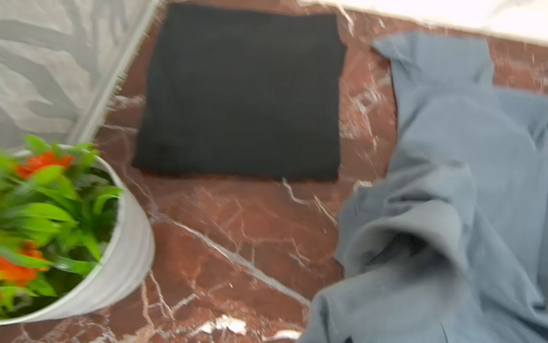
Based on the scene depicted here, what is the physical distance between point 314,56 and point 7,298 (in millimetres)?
383

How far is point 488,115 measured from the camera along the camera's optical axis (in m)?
0.395

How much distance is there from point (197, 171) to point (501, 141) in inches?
15.54

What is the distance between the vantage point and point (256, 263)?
0.365 metres

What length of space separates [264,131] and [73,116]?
0.292 metres

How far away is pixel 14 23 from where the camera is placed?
420 mm

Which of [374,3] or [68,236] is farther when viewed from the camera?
[374,3]

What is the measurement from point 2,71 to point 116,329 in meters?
0.297

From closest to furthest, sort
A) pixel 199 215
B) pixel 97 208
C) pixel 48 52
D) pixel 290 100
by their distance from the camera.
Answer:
pixel 97 208 → pixel 199 215 → pixel 290 100 → pixel 48 52

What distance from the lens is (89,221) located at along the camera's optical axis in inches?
10.29

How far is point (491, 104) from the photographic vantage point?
406mm

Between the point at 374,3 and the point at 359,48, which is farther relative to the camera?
the point at 374,3

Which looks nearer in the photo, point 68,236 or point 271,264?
point 68,236

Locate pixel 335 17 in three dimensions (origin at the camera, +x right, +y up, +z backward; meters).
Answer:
(0.096, 0.218, -0.476)

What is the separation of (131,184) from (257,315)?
0.210 metres

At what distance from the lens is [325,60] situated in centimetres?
44.0

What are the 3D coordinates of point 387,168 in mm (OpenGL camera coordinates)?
(149, 3, -397)

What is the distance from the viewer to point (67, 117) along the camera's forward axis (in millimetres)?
507

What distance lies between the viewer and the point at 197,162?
40.1cm

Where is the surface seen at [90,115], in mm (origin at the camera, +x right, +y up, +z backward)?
(-247, 72, -496)

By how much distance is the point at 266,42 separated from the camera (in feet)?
1.510

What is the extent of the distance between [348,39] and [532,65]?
0.987 feet

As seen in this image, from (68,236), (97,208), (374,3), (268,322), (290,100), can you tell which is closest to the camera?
(68,236)
